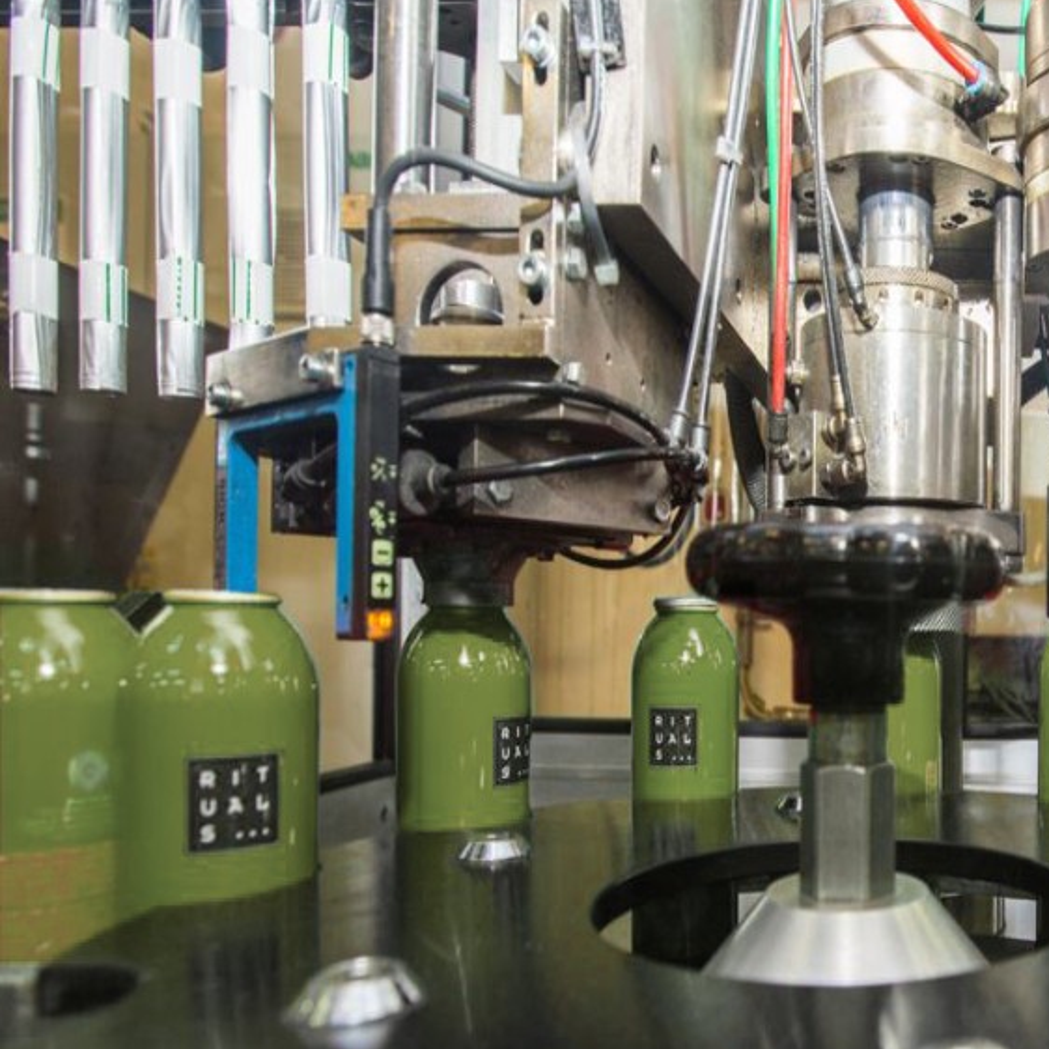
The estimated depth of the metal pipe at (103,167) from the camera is 74.3cm.
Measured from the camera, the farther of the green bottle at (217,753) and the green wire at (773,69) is the green wire.
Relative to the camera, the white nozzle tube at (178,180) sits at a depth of 74.2cm.
